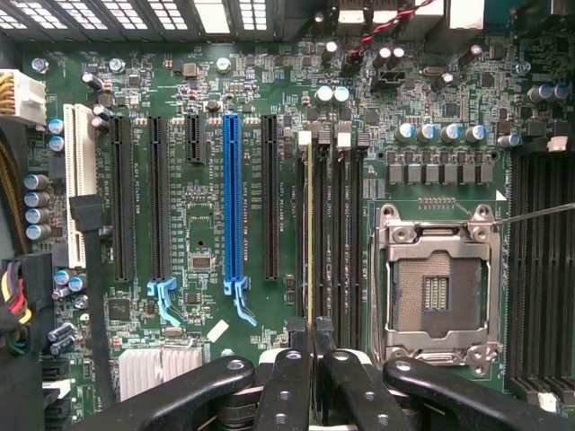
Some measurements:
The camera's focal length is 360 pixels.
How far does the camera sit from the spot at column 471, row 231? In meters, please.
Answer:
0.201
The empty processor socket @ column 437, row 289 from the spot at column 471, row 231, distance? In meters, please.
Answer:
0.039
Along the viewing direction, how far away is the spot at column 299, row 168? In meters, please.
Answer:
0.200
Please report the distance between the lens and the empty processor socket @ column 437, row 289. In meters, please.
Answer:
0.205
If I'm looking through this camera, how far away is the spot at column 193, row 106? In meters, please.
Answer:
0.198
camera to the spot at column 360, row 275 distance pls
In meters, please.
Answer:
0.202
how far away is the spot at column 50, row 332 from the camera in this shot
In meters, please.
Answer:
0.191
